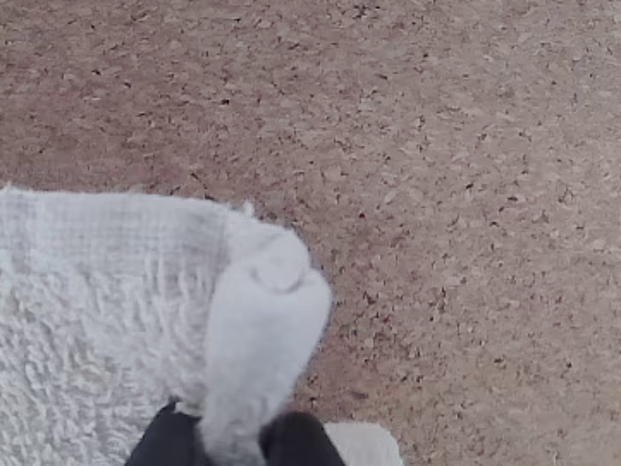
What's the range from the camera to the surface at 190,152, in cm? A rough figure will do. -> 14 centimetres
Looking at this photo, what's the depth of the surface at 539,11, in cm? A rough figure will do. -> 15 centimetres
What depth does the camera see the surface at 434,14 at, in cm? A rough figure will do. -> 15 centimetres
Any idea how far the surface at 190,152 is from the surface at 434,14, in cm? A rough figure will do. -> 4 centimetres
what is distance of the surface at 413,379 to the camera
Report lengths in cm. A rough figure will do. -> 15 centimetres
what depth is the surface at 370,157 at
Report lengths in cm. A rough figure will do. -> 15 centimetres
